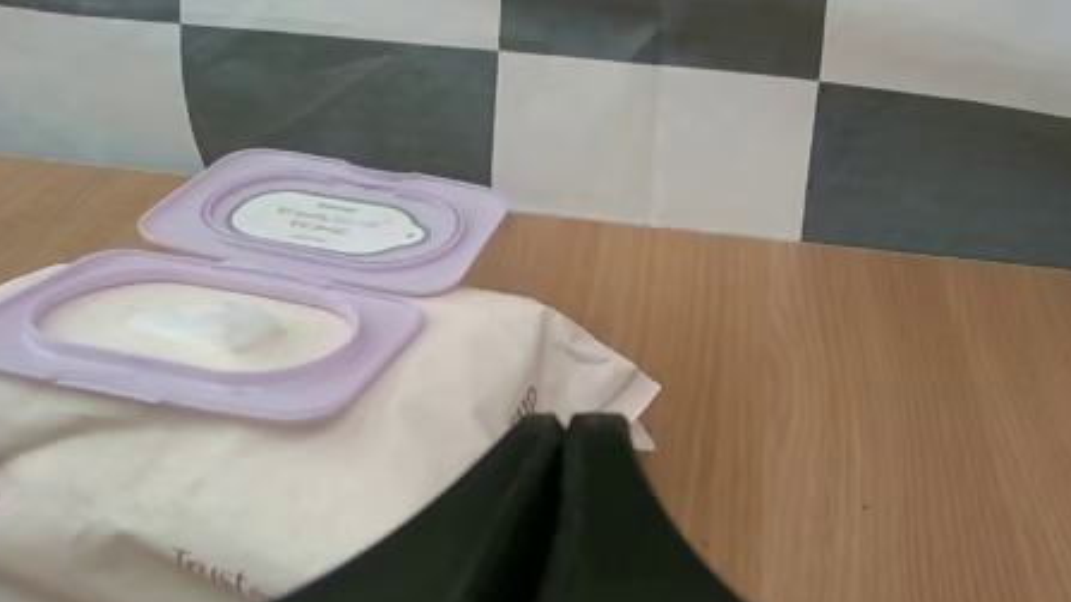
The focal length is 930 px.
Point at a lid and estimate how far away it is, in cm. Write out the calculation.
Location: (295, 214)
Edges: (174, 192), (481, 247)
Span in pixels = sqrt((481 - 174)^2 + (247 - 192)^2) = 312 px
Physical span: about 10.9 cm
Distance = focal length * physical span / span in pixels = 930 * 10.9 / 312 = 32.5 cm
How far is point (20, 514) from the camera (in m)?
0.217
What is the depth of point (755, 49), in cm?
43.4
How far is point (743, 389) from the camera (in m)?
0.360
